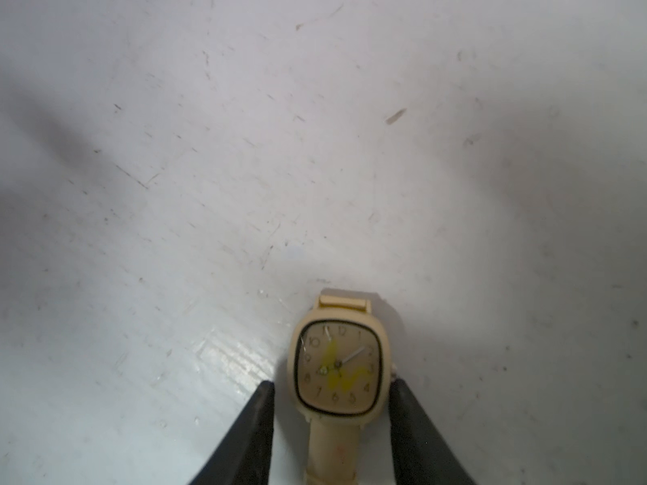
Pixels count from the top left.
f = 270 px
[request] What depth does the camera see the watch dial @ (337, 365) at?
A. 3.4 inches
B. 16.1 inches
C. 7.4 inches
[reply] A
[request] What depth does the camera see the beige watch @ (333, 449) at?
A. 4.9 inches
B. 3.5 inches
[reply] B
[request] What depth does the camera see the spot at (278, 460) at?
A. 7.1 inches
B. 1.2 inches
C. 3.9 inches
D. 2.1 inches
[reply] C
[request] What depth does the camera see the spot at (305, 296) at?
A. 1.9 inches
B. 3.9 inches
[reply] B
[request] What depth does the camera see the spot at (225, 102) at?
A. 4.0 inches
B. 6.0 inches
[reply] A
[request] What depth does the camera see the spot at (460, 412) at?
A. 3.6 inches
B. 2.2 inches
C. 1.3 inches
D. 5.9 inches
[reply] A
